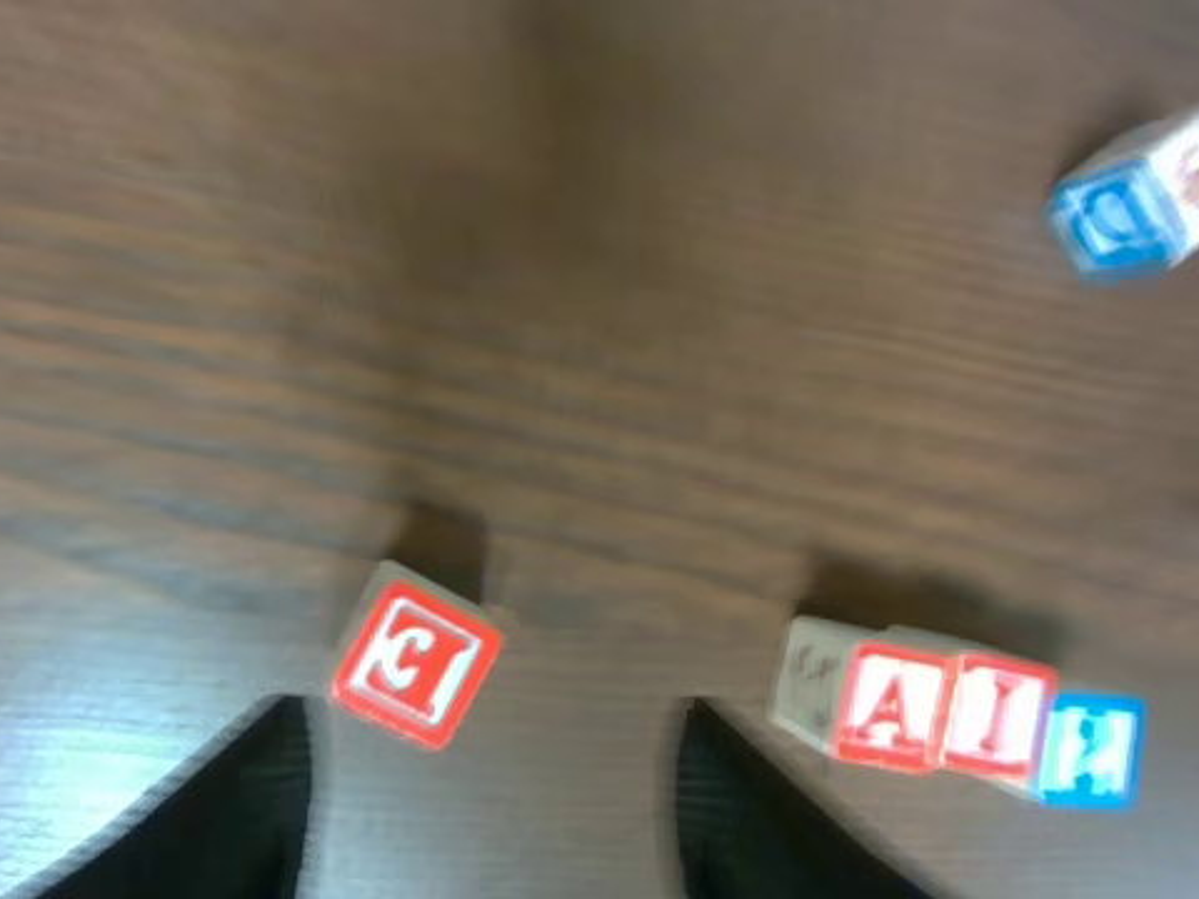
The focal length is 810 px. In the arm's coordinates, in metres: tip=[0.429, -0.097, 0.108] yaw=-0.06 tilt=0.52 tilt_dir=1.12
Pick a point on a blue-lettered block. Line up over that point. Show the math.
Blue-lettered block: at (1097, 722)
Where the gripper would land: (400, 611)
Offset right in the picture ≈ 0.186 m
Offset up in the picture ≈ -0.035 m
Picture right, in the arm's axes = (cos(yaw), sin(yaw)) = (cos(-0.06), sin(-0.06)) = (0.998, -0.060)
Picture up, in the arm's axes = (-sin(yaw), cos(yaw)) = (0.060, 0.998)
Move = offset right · picture right + offset up · picture up = 0.186 · (0.998, -0.060) + (-0.035) · (0.060, 0.998) = (0.184, -0.046) m
Target = tip + move = (0.429, -0.097) + (0.184, -0.046) = (0.613, -0.143) m
Distance to move = √(0.184² + (-0.046)²) = 0.190 m
Lined up to begin with (within 0.02 m)? 0.190 ≥ 0.02, so no
